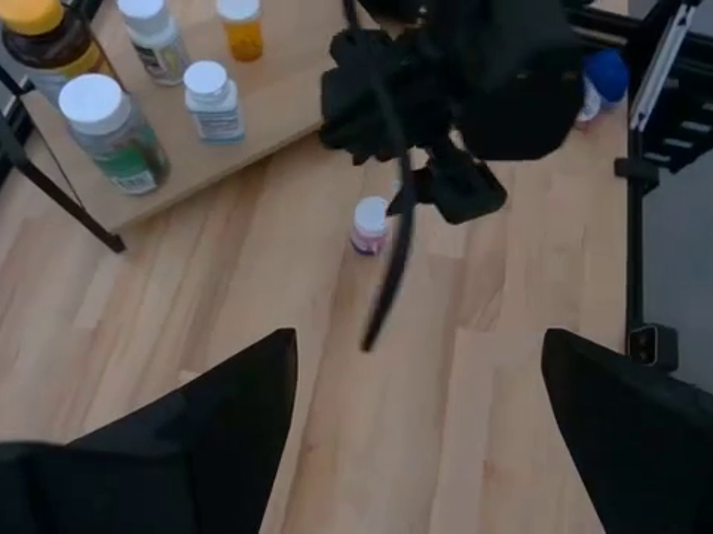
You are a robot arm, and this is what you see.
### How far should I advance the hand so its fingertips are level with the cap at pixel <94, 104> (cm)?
31.9 cm

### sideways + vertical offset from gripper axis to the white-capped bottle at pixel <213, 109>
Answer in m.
0.178 m left, then 0.045 m up

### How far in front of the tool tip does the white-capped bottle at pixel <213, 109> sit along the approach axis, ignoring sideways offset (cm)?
39.8 cm

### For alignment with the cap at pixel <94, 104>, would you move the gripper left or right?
Left

